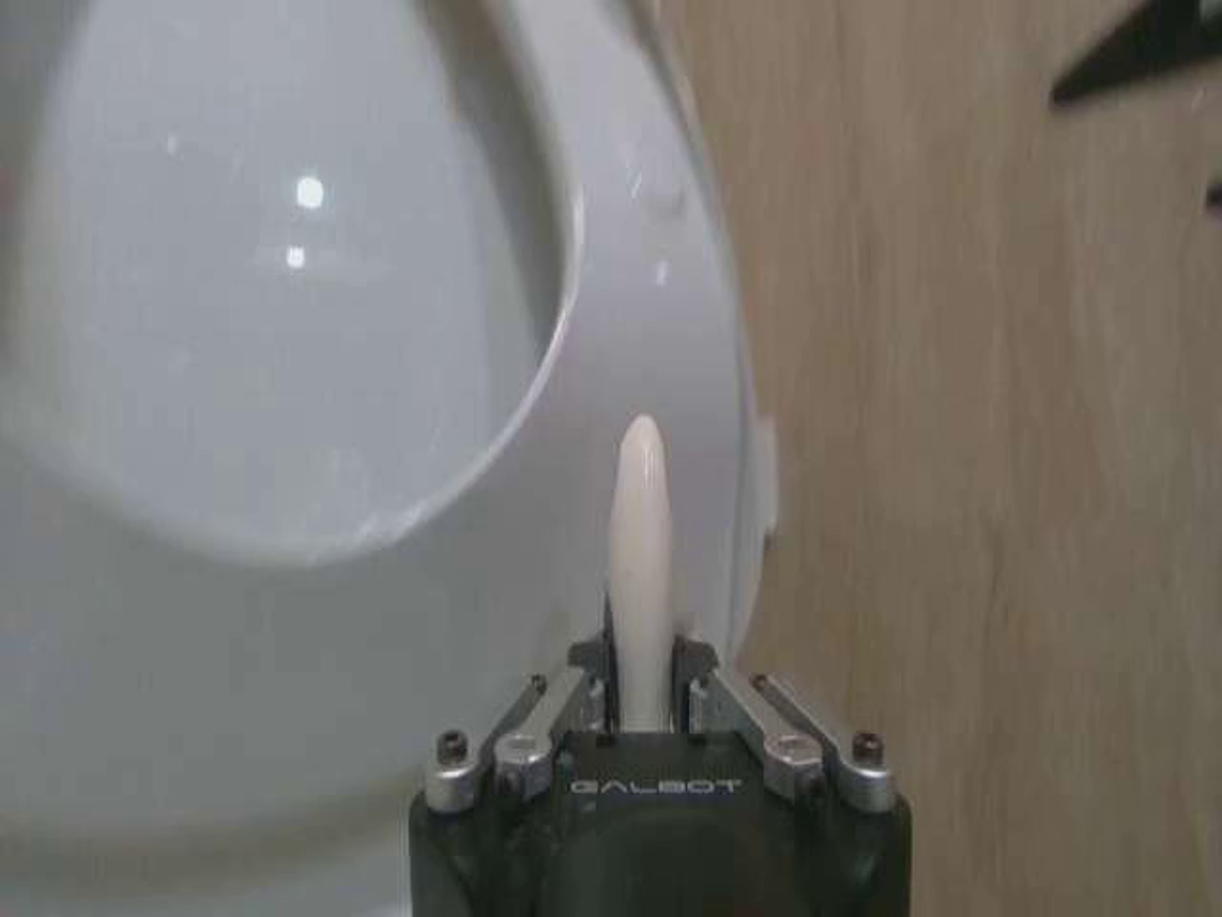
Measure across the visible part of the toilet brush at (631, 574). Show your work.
Actual size: about 1.8 cm
Edge pixels: (609, 575), (670, 573)
Apparent size = sqrt((670 - 609)^2 + (575 - 573)^2) = 61 px
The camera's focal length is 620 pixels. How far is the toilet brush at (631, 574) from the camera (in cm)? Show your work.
Depth = focal length * actual size / apparent size = 620 * 1.8 / 61 = 18.3 cm
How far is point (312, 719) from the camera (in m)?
0.181
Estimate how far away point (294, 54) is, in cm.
29.2
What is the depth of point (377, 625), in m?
0.189
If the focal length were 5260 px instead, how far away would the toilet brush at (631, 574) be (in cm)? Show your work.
Depth = focal length * actual size / apparent size = 5260 * 1.8 / 61 = 155.2 cm
